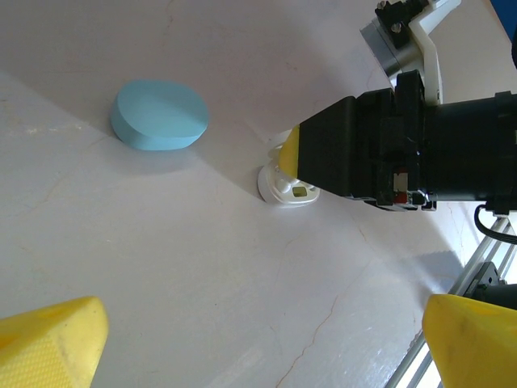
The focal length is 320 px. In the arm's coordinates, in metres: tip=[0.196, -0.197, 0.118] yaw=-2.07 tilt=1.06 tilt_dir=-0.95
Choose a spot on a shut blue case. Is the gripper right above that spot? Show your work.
Shut blue case: pixel (158, 114)
Going straight down, the gripper lands at: (143, 329)
Gap right in the image ≈ -0.018 m (measured parallel to the ground, though from here the point appears right of the landing spot)
Gap up in the image ≈ 0.117 m
Image right, in the arm's axes = (cos(yaw), sin(yaw)) = (cos(-2.07), sin(-2.07)) = (-0.479, -0.878)
Image up, in the arm's axes = (-sin(yaw), cos(yaw)) = (0.878, -0.479)
Move = gap right · image right + gap up · image up = -0.018 · (-0.479, -0.878) + 0.117 · (0.878, -0.479) = (0.111, -0.040) m
Target = tip + move = (0.196, -0.197) + (0.111, -0.040) = (0.307, -0.237) m
Distance to move = √(0.111² + (-0.040)²) = 0.118 m
Lined up (within 0.02 m)? 0.118 ≥ 0.02, so no
